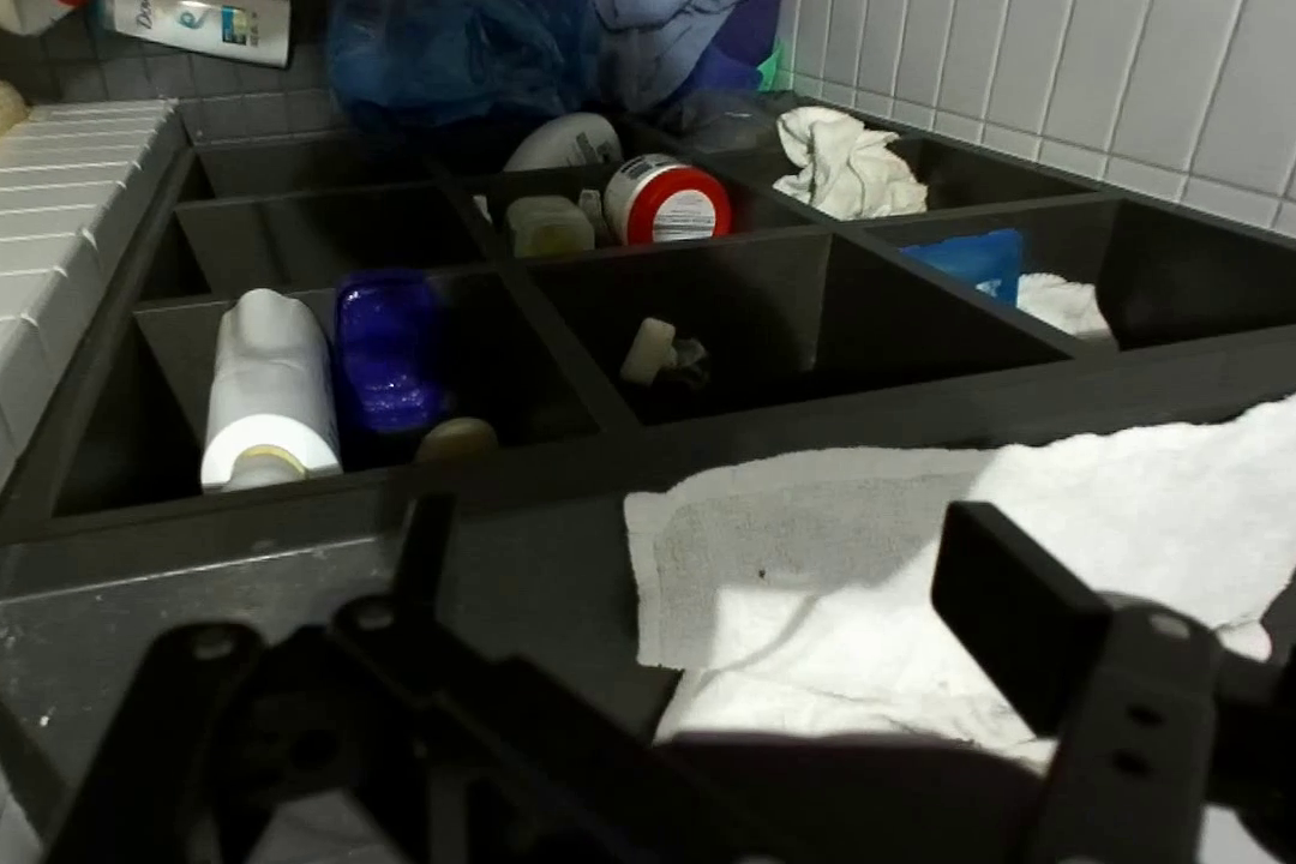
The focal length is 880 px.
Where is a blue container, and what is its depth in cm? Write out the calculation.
Pixel: (390, 394)
Endpoints: (386, 270), (391, 432)
Apparent size = √((391 - 386)² + (432 - 270)²) = 162 px
Physical size ≈ 10.8 cm
Depth = focal length × physical size / apparent size = 880 × 10.8 / 162 = 58.7 cm
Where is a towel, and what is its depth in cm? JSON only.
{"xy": [855, 181], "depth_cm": 85.2}
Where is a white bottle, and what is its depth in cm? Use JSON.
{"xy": [274, 445], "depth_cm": 42.9}
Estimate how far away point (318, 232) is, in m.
0.82
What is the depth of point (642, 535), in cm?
35.3
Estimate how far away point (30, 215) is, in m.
0.62
